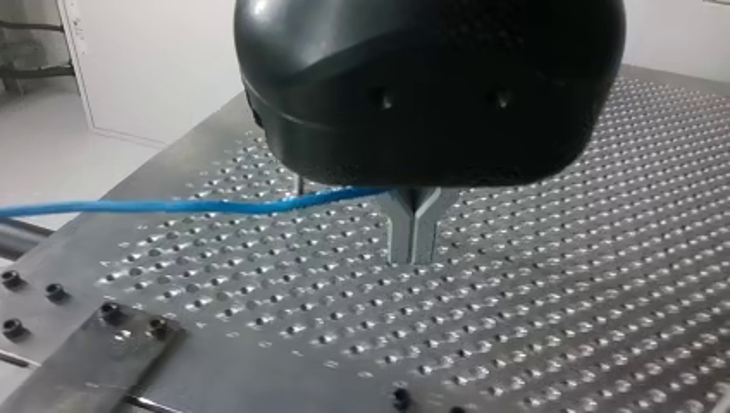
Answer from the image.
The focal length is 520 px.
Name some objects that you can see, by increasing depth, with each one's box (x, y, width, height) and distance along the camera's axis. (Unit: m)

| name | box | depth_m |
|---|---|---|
| dark metal plate | [0, 308, 179, 105] | 0.271 |
| black bolt | [2, 318, 24, 23] | 0.283 |
| black bolt | [148, 318, 21, 21] | 0.292 |
| black bolt | [100, 303, 24, 22] | 0.295 |
| black bolt | [45, 284, 22, 19] | 0.307 |
| black bolt | [0, 270, 22, 19] | 0.312 |

